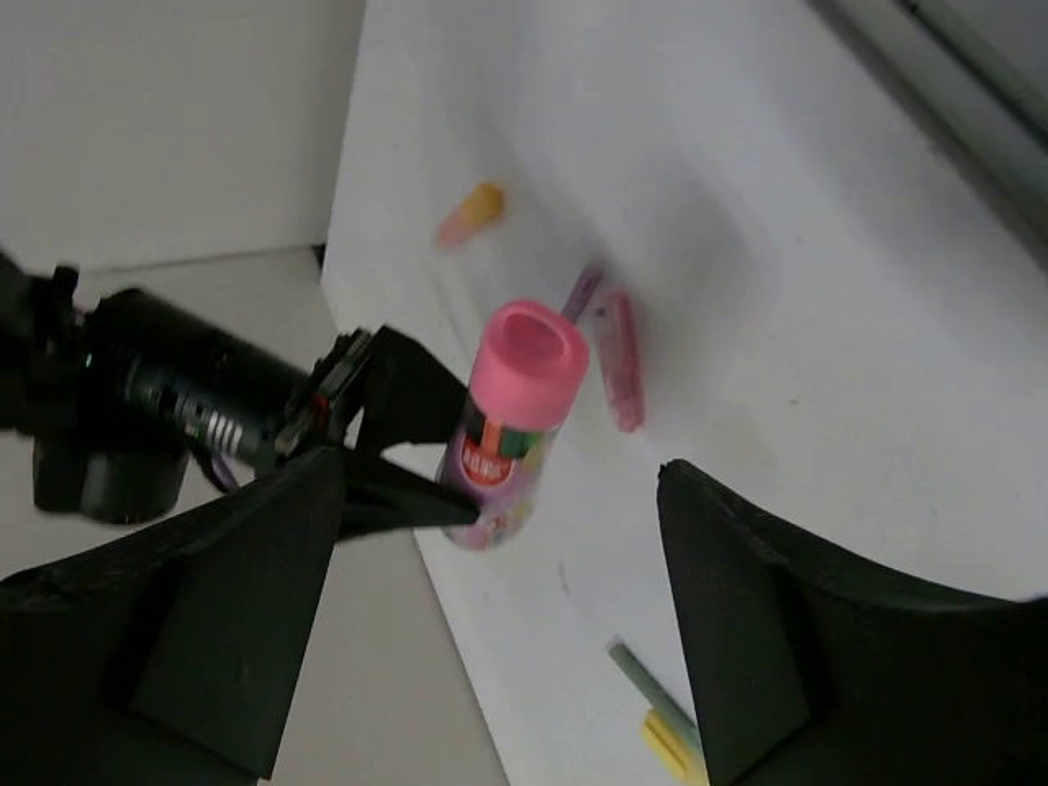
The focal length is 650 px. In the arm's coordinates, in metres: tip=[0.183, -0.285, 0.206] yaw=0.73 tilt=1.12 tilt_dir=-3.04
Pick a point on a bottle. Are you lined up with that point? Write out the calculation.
Bottle: pixel (533, 356)
Where the gripper would land if it went straight down: (941, 365)
Gap right in the image ≈ -0.075 m
Gap up in the image ≈ 0.003 m
Image right, in the arm's axes = (cos(yaw), sin(yaw)) = (cos(0.73), sin(0.73)) = (0.745, 0.667)
Image up, in the arm's axes = (-sin(yaw), cos(yaw)) = (-0.667, 0.745)
Move = gap right * image right + gap up * image up = -0.075 * (0.745, 0.667) + 0.003 * (-0.667, 0.745) = (-0.058, -0.048) m
Goal = tip + move = (0.183, -0.285) + (-0.058, -0.048) = (0.125, -0.333) m
Distance to move = sqrt((-0.058)^2 + (-0.048)^2) = 0.075 m
Lined up (within 0.02 m)? 0.075 >= 0.02, so no
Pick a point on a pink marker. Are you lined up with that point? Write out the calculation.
Pink marker: pixel (613, 318)
Where the gripper would land if it went straight down: (941, 365)
Gap right in the image ≈ -0.175 m
Gap up in the image ≈ -0.011 m (as if seen from straight overhead; perspective puts the point's pixel above the landing spot)
Image right, in the arm's axes = (cos(yaw), sin(yaw)) = (cos(0.73), sin(0.73)) = (0.745, 0.667)
Image up, in the arm's axes = (-sin(yaw), cos(yaw)) = (-0.667, 0.745)
Move = gap right * image right + gap up * image up = -0.175 * (0.745, 0.667) + (-0.011) * (-0.667, 0.745) = (-0.123, -0.125) m
Goal = tip + move = (0.183, -0.285) + (-0.123, -0.125) = (0.060, -0.410) m
Distance to move = sqrt((-0.123)^2 + (-0.125)^2) = 0.175 m
Lined up (within 0.02 m)? 0.175 >= 0.02, so no
